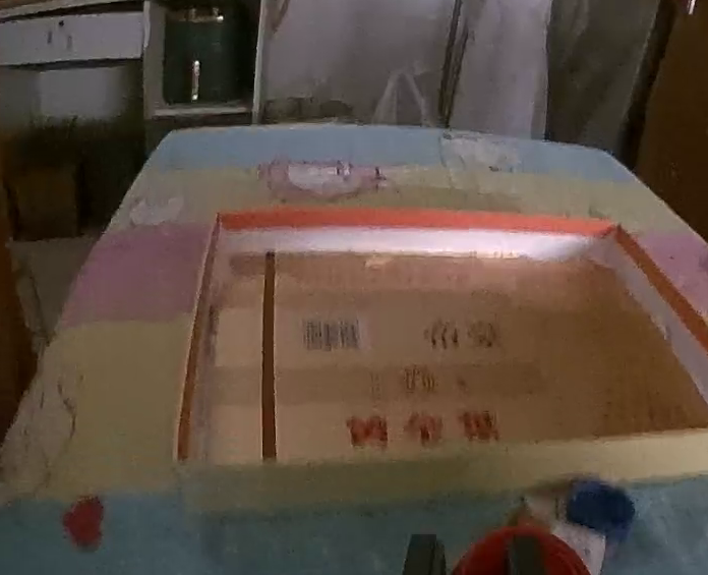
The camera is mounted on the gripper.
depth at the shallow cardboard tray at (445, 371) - 13 inches.
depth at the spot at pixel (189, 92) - 69 inches.
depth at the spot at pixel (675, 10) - 42 inches.
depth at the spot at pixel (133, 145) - 73 inches.
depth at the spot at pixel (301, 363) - 13 inches.
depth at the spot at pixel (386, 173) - 23 inches.
